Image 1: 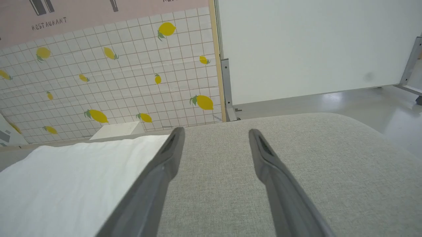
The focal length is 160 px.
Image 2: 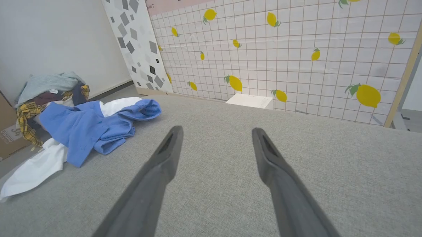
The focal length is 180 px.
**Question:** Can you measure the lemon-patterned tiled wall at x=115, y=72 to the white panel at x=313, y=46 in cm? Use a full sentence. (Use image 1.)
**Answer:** Measured in 3D, the distance from the lemon-patterned tiled wall at x=115, y=72 to the white panel at x=313, y=46 is 105cm.

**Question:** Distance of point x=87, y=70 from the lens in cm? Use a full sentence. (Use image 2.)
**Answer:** The camera is separated from point x=87, y=70 by 175cm.

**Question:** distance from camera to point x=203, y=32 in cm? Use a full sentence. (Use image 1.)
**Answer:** The range from the camera to point x=203, y=32 is 69cm.

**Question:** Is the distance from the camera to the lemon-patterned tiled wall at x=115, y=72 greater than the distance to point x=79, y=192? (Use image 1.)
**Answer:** Yes

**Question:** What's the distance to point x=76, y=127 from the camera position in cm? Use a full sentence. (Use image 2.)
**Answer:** From where the picture was taken, point x=76, y=127 is about 36cm away.

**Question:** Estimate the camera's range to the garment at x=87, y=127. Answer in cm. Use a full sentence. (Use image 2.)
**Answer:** The camera sees the garment at x=87, y=127 at a depth of 36cm.

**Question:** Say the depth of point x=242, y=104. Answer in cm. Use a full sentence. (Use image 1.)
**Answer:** Point x=242, y=104 is at a depth of 107cm.

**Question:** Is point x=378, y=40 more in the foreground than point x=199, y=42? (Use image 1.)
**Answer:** No

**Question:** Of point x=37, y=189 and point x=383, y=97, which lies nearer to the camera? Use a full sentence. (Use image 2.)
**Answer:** For point x=37, y=189 versus point x=383, y=97, closer to the camera is point x=37, y=189.

